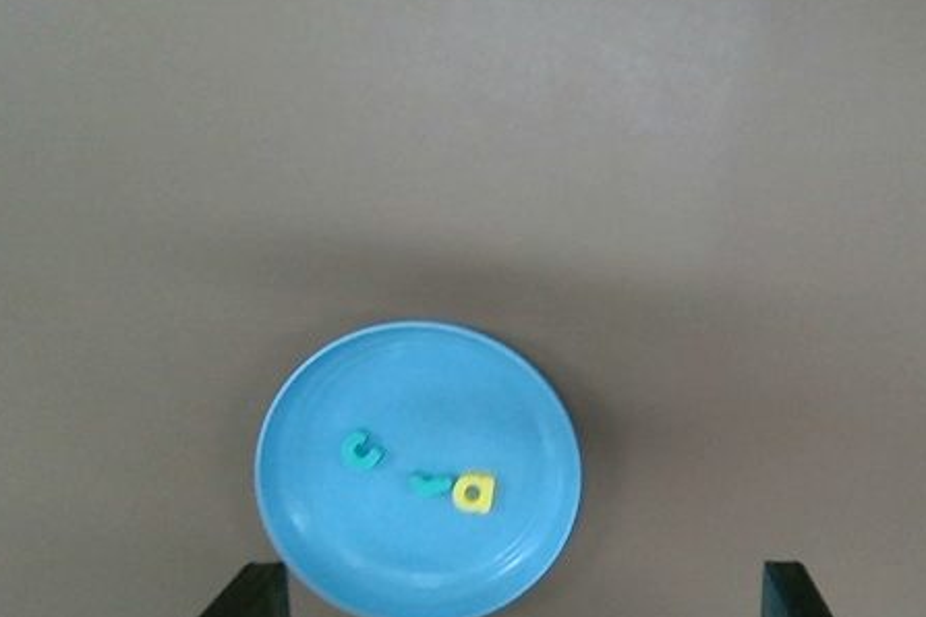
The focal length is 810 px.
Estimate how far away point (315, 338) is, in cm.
50.4
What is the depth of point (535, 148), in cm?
48.8
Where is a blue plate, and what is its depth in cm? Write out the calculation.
Location: (417, 462)
Edge pixels: (255, 474), (581, 474)
Size in pixels = 581 − 255 = 326 px
Actual size ≈ 20.0 cm
Depth = focal length × actual size ÷ size in pixels = 810 × 20.0 ÷ 326 = 49.7 cm
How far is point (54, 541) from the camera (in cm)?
52.2
